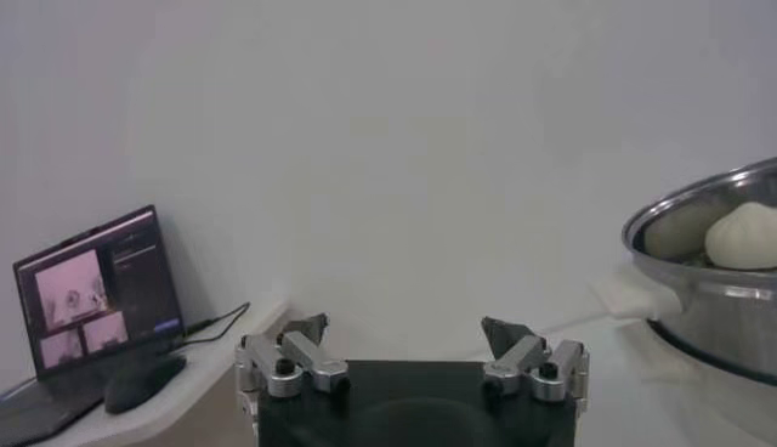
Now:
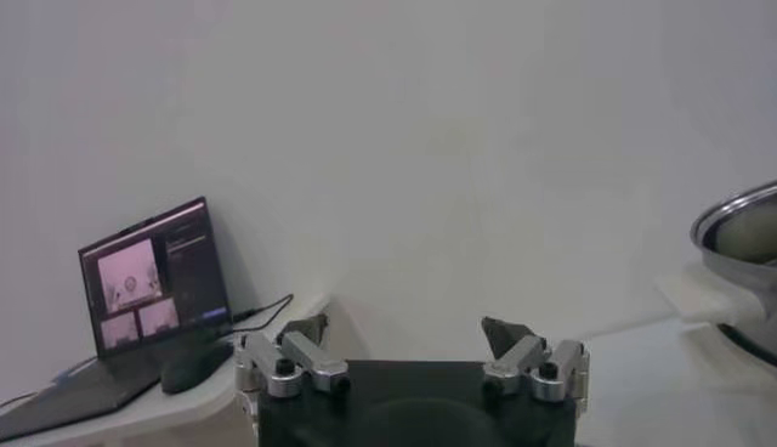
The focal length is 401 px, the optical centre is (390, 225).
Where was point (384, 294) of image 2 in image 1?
[342, 299]
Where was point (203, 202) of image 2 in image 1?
[152, 210]
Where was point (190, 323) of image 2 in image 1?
[140, 337]
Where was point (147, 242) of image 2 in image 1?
[91, 253]
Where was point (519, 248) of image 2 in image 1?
[472, 250]
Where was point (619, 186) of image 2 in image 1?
[565, 188]
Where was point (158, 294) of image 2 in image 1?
[103, 308]
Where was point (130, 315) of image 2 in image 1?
[74, 331]
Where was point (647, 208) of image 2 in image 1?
[591, 209]
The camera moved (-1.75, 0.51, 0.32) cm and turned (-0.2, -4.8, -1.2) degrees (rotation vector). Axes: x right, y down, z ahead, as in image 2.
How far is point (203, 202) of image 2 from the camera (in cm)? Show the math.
In image 1: (152, 210)
Lens distortion: small
Corrected for the turn = (152, 210) rotated by (0.2, 4.8, 1.2) degrees = (196, 205)
Disparity in x = 196 - 203 = -7 px, too small to triangulate
Depth by eye ≈ 77.3 cm
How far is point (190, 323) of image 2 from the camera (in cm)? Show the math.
In image 1: (140, 337)
Lens distortion: small
Corrected for the turn = (140, 337) rotated by (0.2, 4.8, 1.2) degrees = (183, 326)
Disparity in x = 183 - 190 = -7 px, too small to triangulate
Depth by eye ≈ 77.7 cm
